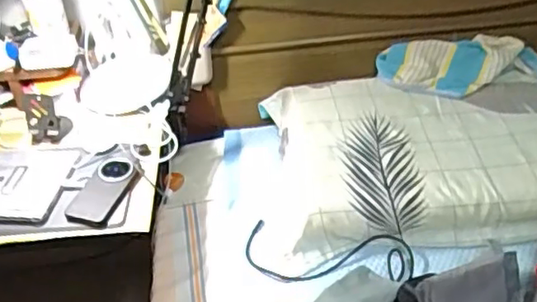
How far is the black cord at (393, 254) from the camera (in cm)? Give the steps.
Opposite edges: (245, 248), (414, 267)
Actual span ≈ 29.9 cm
Apparent span = sqrt((414 - 245)^2 + (267 - 248)^2) = 170 px
Focal length ≈ 630 px
Depth = focal length * actual span / apparent span = 630 * 29.9 / 170 = 110.8 cm
